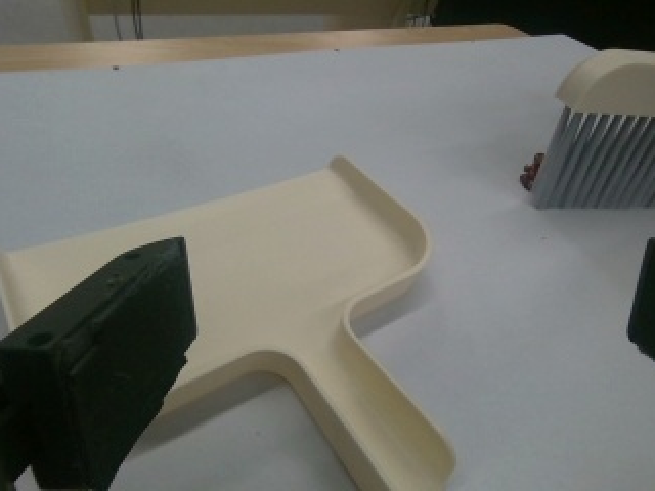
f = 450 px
When the spot at (37, 295) and the small red scrap at (531, 170) are compared by distance to the camera, the closer is the spot at (37, 295).
The z-distance from the camera to the spot at (473, 344) is 8 inches.
The distance from the spot at (37, 295) to the small red scrap at (531, 170) is 12 inches.
A string stretched from the spot at (291, 318) to the spot at (473, 344) would measure 3 inches.
From the viewpoint of this photo, the spot at (60, 240) is 8 inches away.
The depth of the spot at (367, 217) is 10 inches.
The spot at (420, 54) is at a depth of 19 inches.
